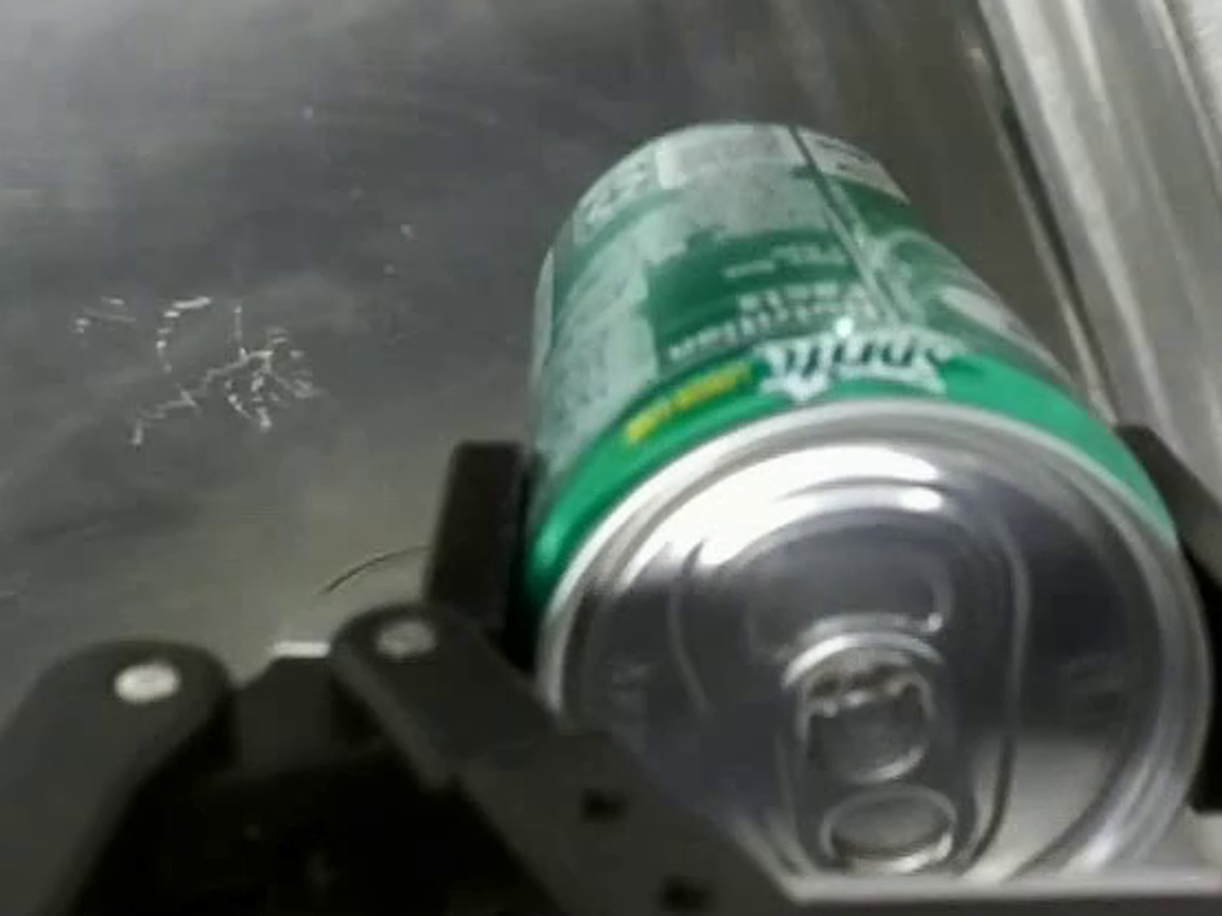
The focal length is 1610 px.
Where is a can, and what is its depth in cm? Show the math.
Pixel: (855, 582)
Edges: (528, 533), (1146, 474)
Span in the image = √((1146 - 528)² + (533 - 474)²) = 621 px
True span ≈ 5.0 cm
Depth = focal length × true span / span in the image = 1610 × 5.0 / 621 = 13.0 cm
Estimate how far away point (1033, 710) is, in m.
0.133
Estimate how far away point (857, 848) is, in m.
0.136
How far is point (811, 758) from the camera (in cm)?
13.4
